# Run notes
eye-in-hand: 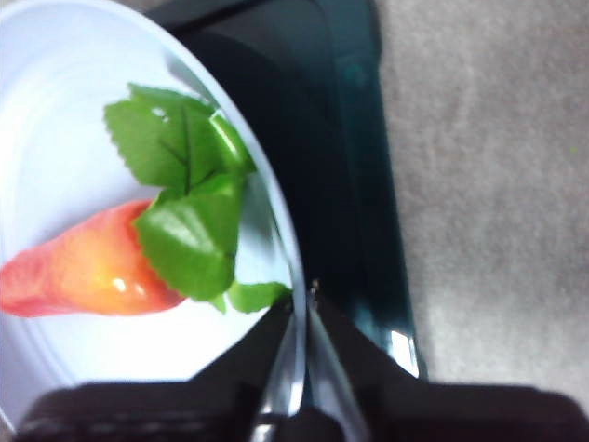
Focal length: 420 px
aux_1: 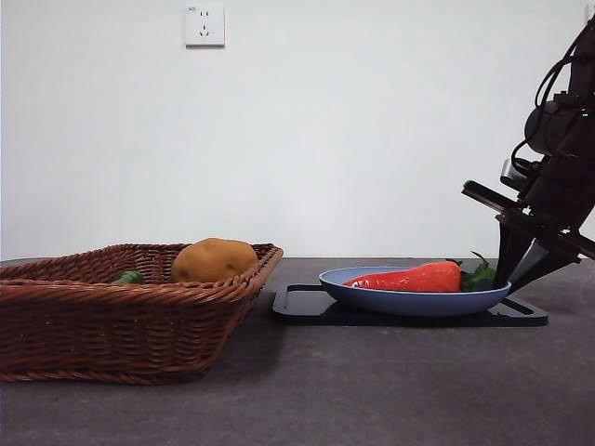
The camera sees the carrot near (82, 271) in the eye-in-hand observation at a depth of 0.132 meters.
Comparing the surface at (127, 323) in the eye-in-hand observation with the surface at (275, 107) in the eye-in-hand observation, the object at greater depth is the surface at (127, 323) in the eye-in-hand observation.
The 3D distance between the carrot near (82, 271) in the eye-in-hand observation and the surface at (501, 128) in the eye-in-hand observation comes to 0.130 meters.
